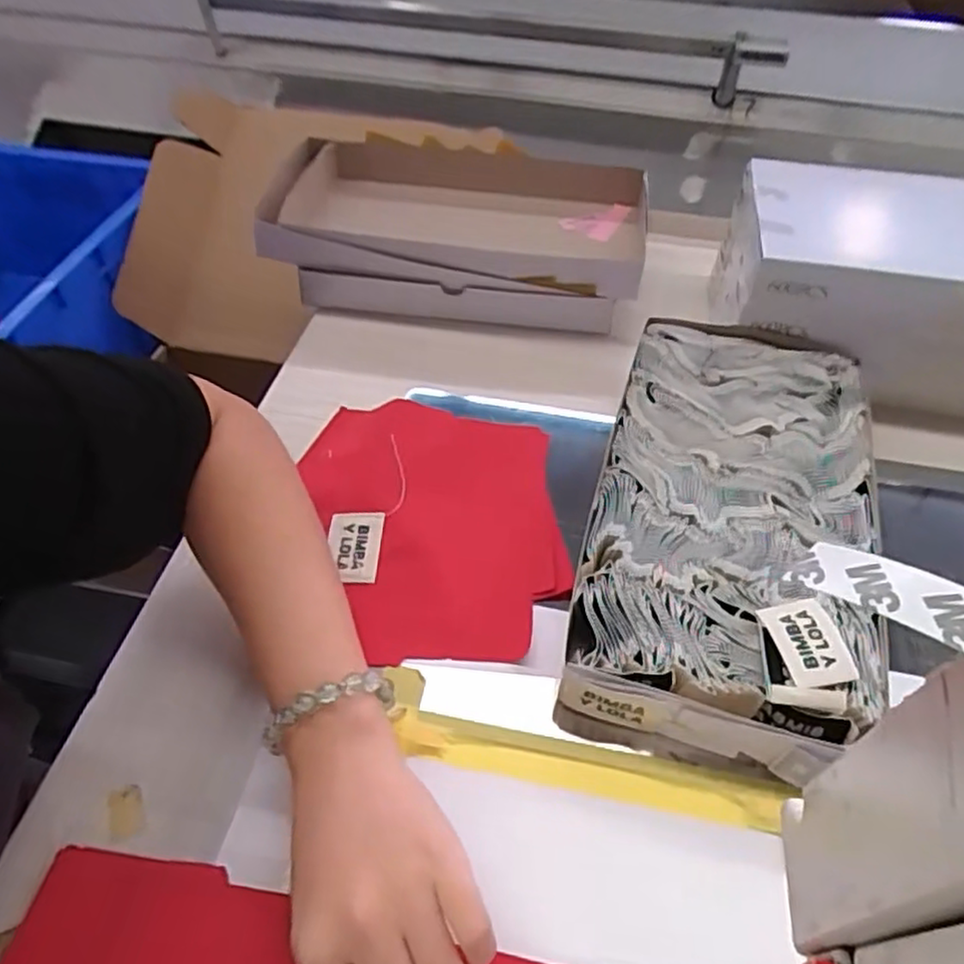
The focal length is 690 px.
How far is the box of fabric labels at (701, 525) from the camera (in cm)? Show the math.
Opposite edges: (715, 324), (715, 765)
Real size ≈ 27.9 cm
Size in the image = 765 - 324 = 441 px
Distance from the camera = focal length * real size / size in the image = 690 * 27.9 / 441 = 43.7 cm
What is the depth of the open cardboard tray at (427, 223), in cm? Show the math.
Opposite edges: (255, 216), (645, 258)
Real size ≈ 36.7 cm
Size in the image = sqrt((645 - 255)^2 + (258 - 216)^2) = 392 px
Distance from the camera = focal length * real size / size in the image = 690 * 36.7 / 392 = 64.6 cm
